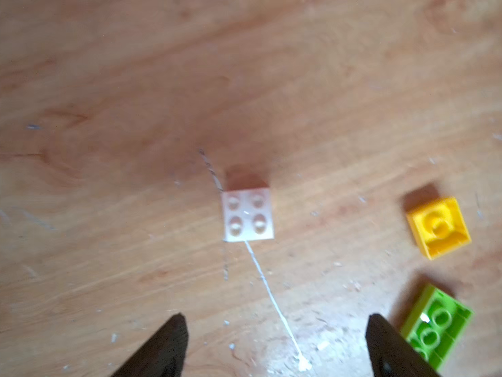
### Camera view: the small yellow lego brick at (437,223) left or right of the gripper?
right

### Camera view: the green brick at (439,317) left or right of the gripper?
right

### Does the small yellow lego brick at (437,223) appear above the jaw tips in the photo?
yes

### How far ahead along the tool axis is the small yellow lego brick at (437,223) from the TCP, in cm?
8

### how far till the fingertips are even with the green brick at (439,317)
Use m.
0.05

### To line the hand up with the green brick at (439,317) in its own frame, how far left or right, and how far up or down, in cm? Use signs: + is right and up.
[12, -6]

